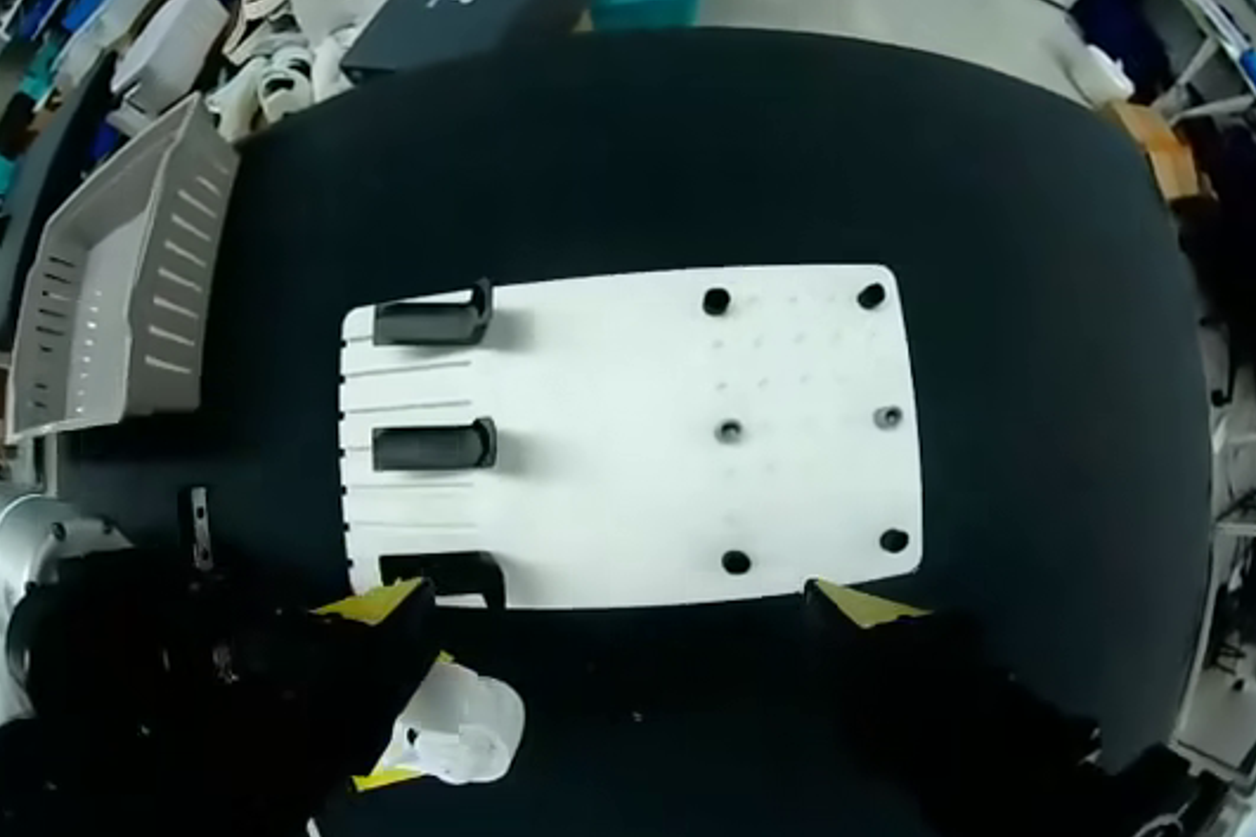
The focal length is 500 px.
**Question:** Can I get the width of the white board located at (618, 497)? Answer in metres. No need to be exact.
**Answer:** 0.16 metres wide.

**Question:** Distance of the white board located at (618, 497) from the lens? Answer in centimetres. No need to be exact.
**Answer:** I'd say 23 centimetres.

